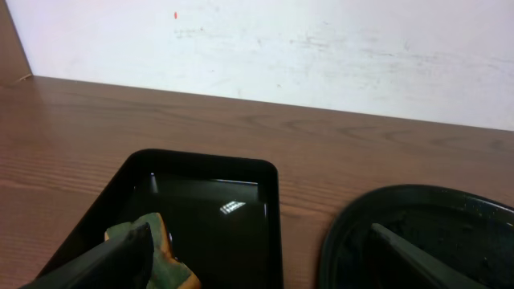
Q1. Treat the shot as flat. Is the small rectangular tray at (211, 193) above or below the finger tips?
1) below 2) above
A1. 2

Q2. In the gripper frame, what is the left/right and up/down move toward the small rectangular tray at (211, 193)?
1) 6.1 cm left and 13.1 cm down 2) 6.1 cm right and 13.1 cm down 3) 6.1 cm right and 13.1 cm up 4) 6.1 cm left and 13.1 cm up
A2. 1

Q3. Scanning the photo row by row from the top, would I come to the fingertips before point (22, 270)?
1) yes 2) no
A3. 1

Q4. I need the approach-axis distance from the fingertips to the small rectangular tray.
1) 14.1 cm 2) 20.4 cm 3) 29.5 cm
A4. 2

